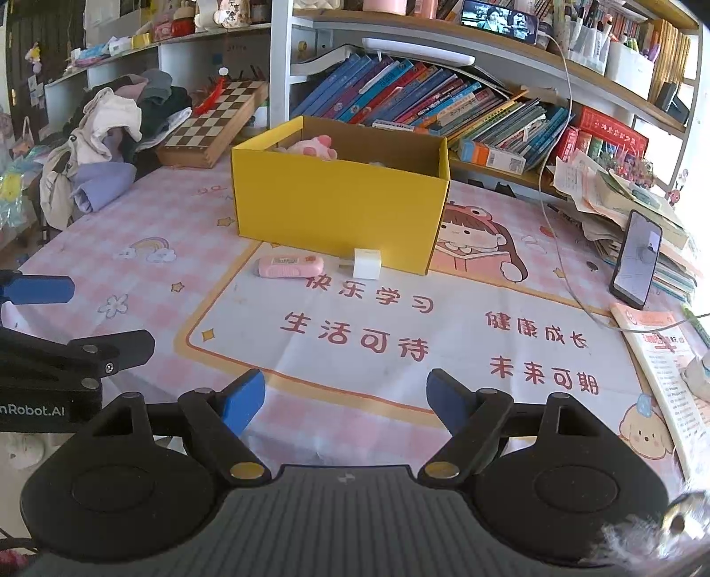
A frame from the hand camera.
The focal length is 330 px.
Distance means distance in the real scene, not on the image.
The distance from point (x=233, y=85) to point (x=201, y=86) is 29.2 centimetres.
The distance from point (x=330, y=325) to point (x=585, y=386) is 27.2 centimetres.
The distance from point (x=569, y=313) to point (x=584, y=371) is 9.3 centimetres.
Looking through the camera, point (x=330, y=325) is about 30.8 centimetres away.
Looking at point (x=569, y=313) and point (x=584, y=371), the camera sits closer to point (x=584, y=371).
